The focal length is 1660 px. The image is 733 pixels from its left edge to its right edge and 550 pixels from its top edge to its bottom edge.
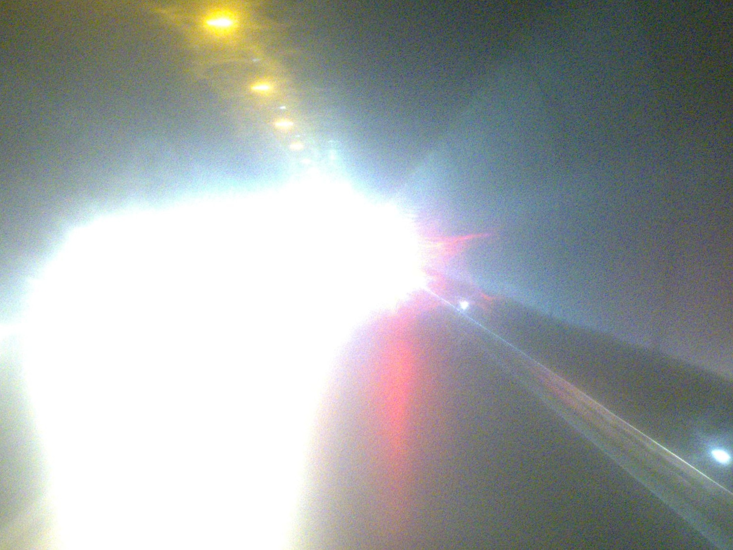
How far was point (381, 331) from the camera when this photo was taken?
89.1 feet

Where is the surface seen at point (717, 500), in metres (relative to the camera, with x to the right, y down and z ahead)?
(1.88, 1.20, 8.88)

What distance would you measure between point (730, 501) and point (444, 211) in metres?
18.5

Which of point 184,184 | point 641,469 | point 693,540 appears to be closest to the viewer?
point 693,540

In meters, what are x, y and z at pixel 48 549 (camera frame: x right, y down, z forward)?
(-1.53, 1.31, 7.99)

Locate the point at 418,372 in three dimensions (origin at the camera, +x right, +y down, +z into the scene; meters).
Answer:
(0.86, 1.58, 27.06)

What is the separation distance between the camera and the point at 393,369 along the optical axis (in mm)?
27216

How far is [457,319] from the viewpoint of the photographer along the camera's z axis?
27122 millimetres

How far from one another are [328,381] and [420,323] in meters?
1.78

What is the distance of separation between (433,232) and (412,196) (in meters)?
0.71

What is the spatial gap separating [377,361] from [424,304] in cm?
121

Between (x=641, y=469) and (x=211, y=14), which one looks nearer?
(x=641, y=469)

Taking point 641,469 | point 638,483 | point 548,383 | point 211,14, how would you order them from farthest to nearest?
point 211,14 > point 548,383 > point 641,469 > point 638,483

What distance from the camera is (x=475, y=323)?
89.8ft

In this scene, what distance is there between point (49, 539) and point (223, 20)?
59.6ft

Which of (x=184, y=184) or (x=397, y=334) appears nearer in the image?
(x=397, y=334)

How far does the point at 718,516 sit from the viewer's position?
8735 millimetres

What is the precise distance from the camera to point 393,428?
89.0 feet

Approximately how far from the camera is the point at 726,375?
14.9 m

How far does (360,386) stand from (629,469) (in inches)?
645

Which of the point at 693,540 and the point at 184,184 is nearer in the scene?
the point at 693,540

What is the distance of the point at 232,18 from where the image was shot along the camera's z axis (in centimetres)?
2577

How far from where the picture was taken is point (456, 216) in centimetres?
2729
